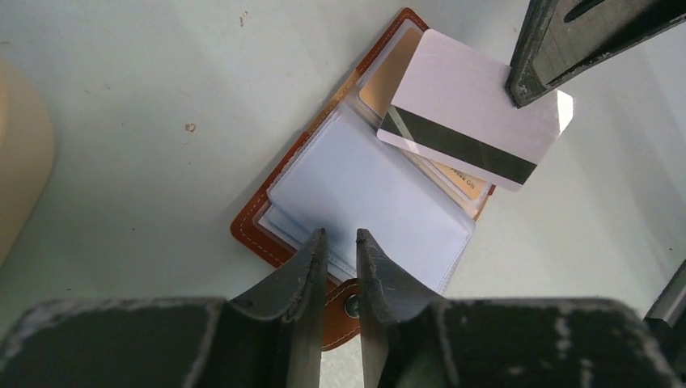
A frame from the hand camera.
Question: Tell which is farther away: pixel (361, 90) or pixel (519, 229).
Answer: Pixel (519, 229) is farther.

Question: What is the Euclidean distance between pixel (163, 136) and pixel (220, 94) in millimetres?
Answer: 30 millimetres or so.

Question: From the camera, how far is pixel (381, 120) in millimetres?
Answer: The depth is 170 millimetres.

Question: depth of pixel (220, 94)
Measure in millimetres.
Answer: 153 millimetres, roughly.

Question: Along the optical axis, what's the offset from pixel (163, 136) to pixel (536, 200) in millimetres?
Answer: 77 millimetres.

Question: need distance pixel (532, 39) to pixel (381, 120)
Measure in millimetres.
Answer: I get 72 millimetres.

Question: Range to pixel (532, 39) in millimetres?
Answer: Pixel (532, 39) sits about 143 millimetres away.

